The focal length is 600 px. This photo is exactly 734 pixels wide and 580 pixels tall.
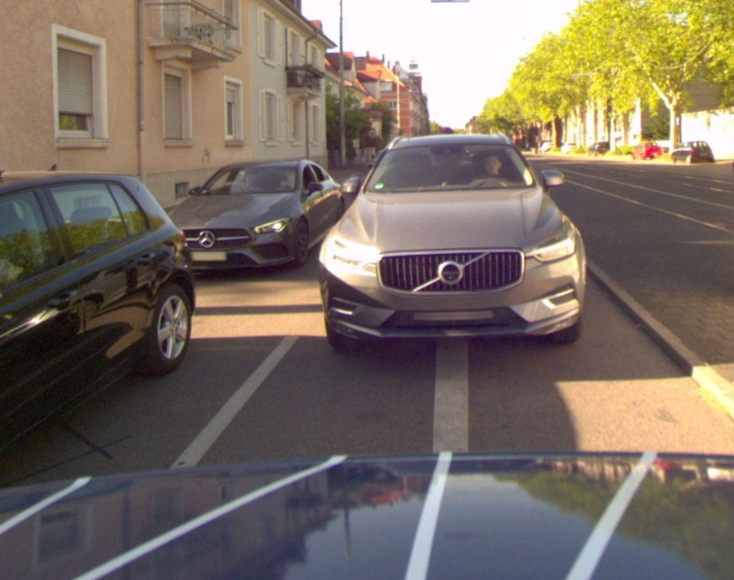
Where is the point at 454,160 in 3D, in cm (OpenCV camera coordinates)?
(84, -120, 555)

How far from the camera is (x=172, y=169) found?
16.2 m

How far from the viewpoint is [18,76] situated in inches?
414

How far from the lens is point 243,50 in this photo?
20.5 metres

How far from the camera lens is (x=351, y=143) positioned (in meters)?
44.4

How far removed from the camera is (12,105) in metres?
10.5

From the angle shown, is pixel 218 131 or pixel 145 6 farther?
pixel 218 131

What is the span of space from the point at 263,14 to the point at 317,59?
969 centimetres

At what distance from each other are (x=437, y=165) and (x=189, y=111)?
43.1 feet

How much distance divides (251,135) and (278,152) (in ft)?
10.9

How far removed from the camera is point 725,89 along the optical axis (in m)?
56.5

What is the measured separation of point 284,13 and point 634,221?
18.8 metres

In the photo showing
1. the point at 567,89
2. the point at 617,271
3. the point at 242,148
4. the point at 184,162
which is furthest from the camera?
the point at 567,89

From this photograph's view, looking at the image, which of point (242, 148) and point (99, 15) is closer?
point (99, 15)

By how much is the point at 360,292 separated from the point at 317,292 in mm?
487

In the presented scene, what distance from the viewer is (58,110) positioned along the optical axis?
38.9 feet

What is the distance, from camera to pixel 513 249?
13.0 ft

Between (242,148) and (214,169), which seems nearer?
(214,169)

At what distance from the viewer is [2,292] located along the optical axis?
3489 mm

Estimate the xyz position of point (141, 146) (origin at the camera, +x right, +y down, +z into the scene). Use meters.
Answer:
(-5.13, -3.33, 14.37)

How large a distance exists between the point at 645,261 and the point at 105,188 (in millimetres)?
10777

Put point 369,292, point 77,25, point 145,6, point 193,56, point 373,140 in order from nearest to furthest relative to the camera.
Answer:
point 369,292
point 77,25
point 145,6
point 193,56
point 373,140

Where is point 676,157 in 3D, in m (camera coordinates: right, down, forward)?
(21.49, -8.80, 38.62)
